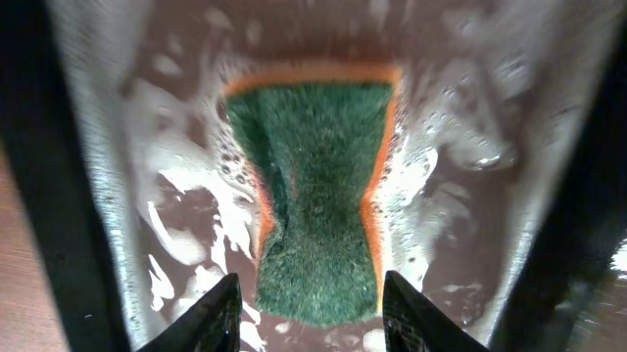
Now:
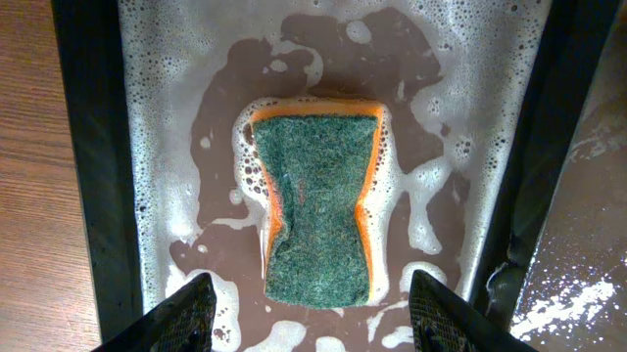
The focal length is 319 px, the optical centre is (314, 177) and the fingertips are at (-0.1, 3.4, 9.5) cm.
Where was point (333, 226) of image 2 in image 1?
[334, 227]
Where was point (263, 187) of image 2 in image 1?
[247, 176]
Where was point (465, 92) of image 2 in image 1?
[529, 41]
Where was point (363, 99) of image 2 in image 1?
[374, 59]
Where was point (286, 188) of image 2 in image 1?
[276, 179]
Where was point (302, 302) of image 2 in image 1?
[297, 317]
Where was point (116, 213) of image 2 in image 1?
[73, 203]
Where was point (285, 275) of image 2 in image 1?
[277, 283]
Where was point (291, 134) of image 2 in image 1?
[276, 110]
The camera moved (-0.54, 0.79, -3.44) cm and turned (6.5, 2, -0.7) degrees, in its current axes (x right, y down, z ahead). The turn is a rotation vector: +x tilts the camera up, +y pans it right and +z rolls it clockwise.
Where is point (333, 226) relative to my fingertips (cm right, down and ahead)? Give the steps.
Same point in image 1: (334, 227)
Lens distortion: small
With the camera's turn undone = (334, 227) rotated by (-6.5, -2, 0.7) degrees = (322, 265)
Disparity in y = 265 - 226 = 39 px
Pixels from centre = 265 - 177 = 88 px
Depth = (focal length · move down - pixels from centre · move ahead) / disparity = (319 · 0.79 - 88 · (-3.44)) / 39 = (252.01 - (-302.72)) / 39 = 554.73 / 39 = 14.2 cm
Right of the camera = (x - centre x) · depth / focal length = (333 - 314) · 14.2 / 319 = 0.8 cm
Down from the camera = (y - centre y) · depth / focal length = (226 - 177) · 14.2 / 319 = 2.2 cm
Offset = (right, down, depth) - fingertips = (0.8, 2.2, 14.2) - (-0.1, 3.4, 9.5) = (0.9, -1.2, 4.7) cm
Between the fingers? no
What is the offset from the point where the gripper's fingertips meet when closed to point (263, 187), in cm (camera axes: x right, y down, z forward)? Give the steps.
Same point in image 1: (247, 176)
Lens distortion: small
With the camera's turn undone = (247, 176) rotated by (-6.5, -2, 0.7) degrees = (235, 212)
Disparity in x = 235 - 263 = -28 px
Pixels from centre = 235 - 314 = -79 px
Depth = (focal length · move right - pixels from centre · move ahead) / disparity = (319 · (-0.54) - (-79) · (-3.44)) / (-28) = (-172.26 - 271.76) / (-28) = -444.02 / (-28) = 15.9 cm
Right of the camera = (x - centre x) · depth / focal length = (263 - 314) · 15.9 / 319 = -2.5 cm
Down from the camera = (y - centre y) · depth / focal length = (187 - 177) · 15.9 / 319 = 0.5 cm
Offset = (right, down, depth) - fingertips = (-2.5, 0.5, 15.9) - (-0.1, 3.4, 9.5) = (-2.4, -2.9, 6.4) cm
Between the fingers? no
